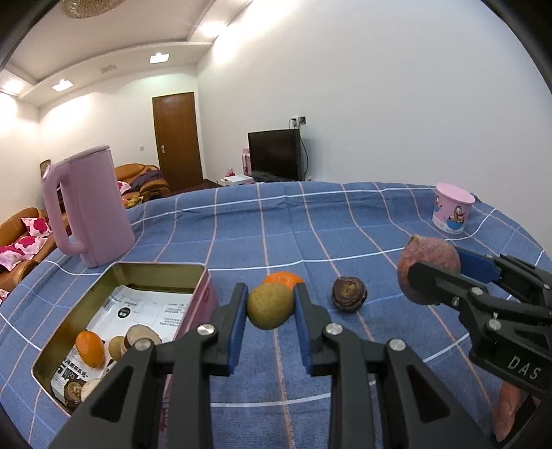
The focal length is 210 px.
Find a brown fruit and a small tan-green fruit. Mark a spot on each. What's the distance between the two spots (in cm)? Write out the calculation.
Brown fruit: pixel (432, 250), depth ~ 10.4 cm
Small tan-green fruit: pixel (269, 301), depth ~ 10.3 cm
Gap in the image plane ~ 10.6 cm
Depth gap = 10.4 - 10.3 = 0.1 cm
Distance = sqrt(gap in the image plane**2 + depth gap**2) = sqrt(10.6**2 + 0.1**2) = 10.6 cm
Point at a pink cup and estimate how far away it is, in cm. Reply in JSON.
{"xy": [449, 211], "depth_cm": 31.5}
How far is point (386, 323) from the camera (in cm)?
17.9
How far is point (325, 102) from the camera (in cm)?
129.2
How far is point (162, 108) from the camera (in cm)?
322.7
